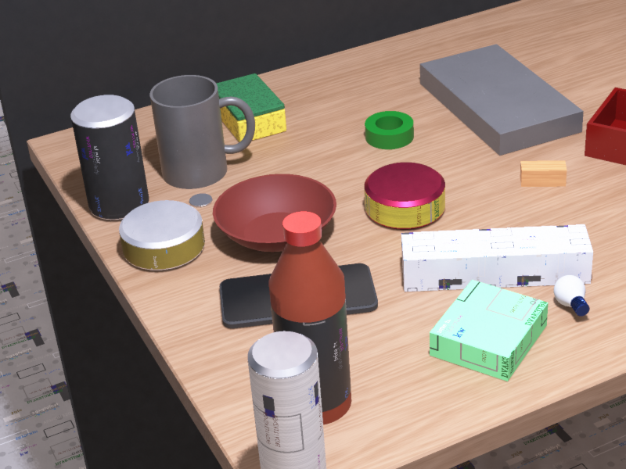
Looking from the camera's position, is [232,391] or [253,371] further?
[232,391]

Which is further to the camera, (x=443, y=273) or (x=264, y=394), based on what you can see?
(x=443, y=273)

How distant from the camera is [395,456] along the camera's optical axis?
3.358ft

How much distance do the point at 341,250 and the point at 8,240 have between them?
145.6 cm

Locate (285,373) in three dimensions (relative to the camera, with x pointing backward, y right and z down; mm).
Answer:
(-917, -21, 102)

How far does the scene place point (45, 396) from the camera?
2160mm

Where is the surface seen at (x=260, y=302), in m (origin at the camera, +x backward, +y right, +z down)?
(-1.191, -0.051, 0.065)

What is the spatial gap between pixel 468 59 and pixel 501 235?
1.295 ft

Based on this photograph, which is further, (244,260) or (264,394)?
(244,260)

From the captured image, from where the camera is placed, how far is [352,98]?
1.528m

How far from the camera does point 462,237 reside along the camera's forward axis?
1204 millimetres

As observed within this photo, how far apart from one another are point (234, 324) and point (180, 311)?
0.063 m

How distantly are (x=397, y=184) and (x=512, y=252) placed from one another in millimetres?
171

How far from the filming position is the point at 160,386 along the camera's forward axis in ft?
6.039

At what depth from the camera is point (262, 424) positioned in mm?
954

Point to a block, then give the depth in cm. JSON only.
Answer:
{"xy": [543, 173], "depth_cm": 133.0}

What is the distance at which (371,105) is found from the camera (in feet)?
4.957

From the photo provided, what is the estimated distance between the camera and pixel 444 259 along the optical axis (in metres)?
1.180

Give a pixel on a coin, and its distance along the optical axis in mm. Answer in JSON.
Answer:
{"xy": [200, 200], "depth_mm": 1356}
